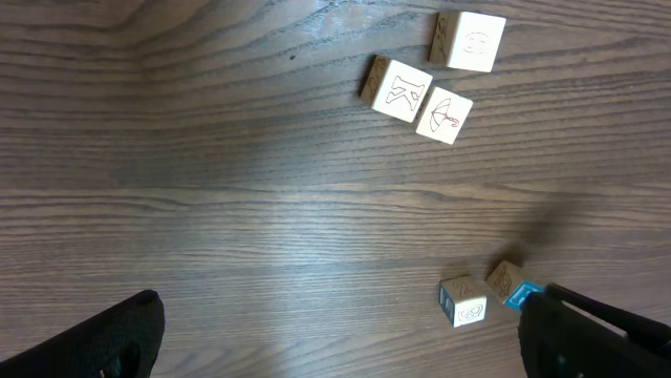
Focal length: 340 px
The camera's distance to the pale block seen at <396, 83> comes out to 198 mm.
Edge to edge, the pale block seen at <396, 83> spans 36 mm.
